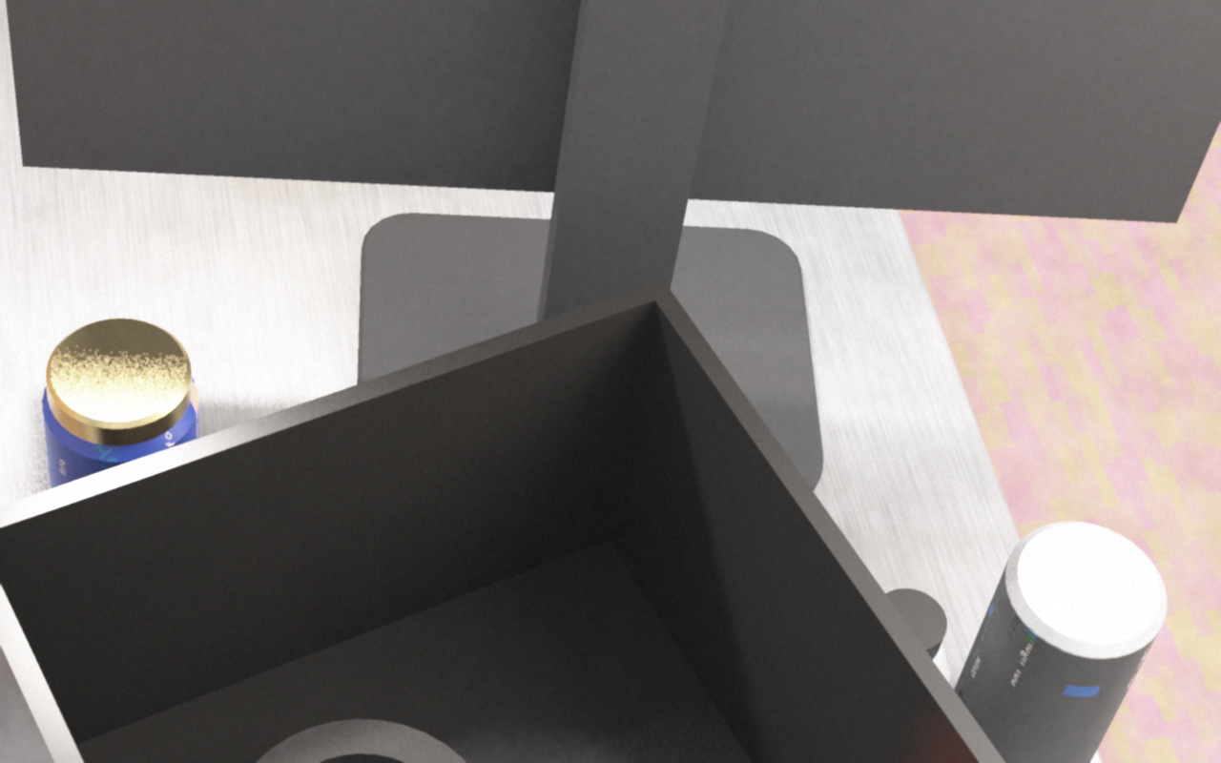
does the camera sit more than 50 cm from pixel 494,330
True or false?
Answer:
True.
distance camera pixel 681,202
Tell me briefly.
Answer:
106.3 cm or so.
Let me know the depth of the monitor near 632,137. Tell me briefly.
Answer:
Somewhere near 103.1 cm.
For this image, determine the depth of pixel 634,466. Tell me briefly.
Answer:
Around 106.8 cm.
